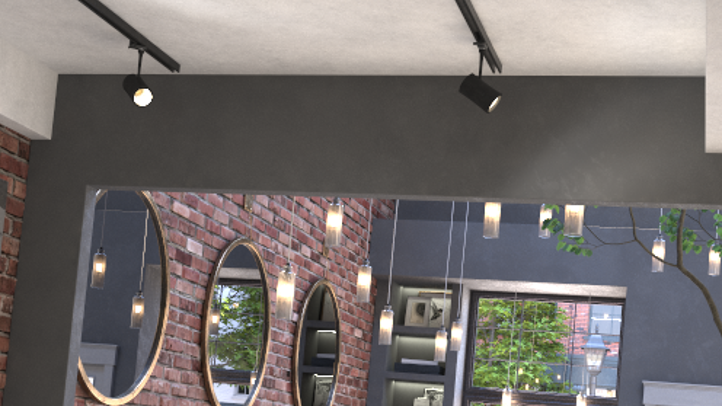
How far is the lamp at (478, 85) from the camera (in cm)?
471.3
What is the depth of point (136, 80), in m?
5.066
